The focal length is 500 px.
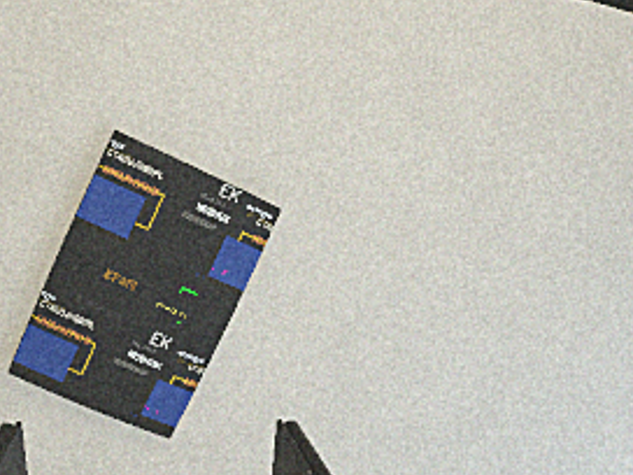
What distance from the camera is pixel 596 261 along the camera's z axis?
0.613m

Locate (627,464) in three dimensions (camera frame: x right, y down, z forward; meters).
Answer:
(0.578, 0.388, 0.726)

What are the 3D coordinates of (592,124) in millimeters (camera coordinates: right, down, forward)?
(374, -136, 593)

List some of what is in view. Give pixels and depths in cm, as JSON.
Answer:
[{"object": "book", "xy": [143, 287], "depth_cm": 38.9}]

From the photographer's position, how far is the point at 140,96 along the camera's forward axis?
384 millimetres

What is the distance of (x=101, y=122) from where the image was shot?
37.4 cm

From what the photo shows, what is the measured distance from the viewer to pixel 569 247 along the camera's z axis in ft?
1.924

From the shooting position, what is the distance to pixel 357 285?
0.474 metres

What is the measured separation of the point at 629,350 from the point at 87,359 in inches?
29.32

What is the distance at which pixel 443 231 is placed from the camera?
0.506m

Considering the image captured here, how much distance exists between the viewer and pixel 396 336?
49.7 cm

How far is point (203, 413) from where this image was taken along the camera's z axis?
1.410 ft
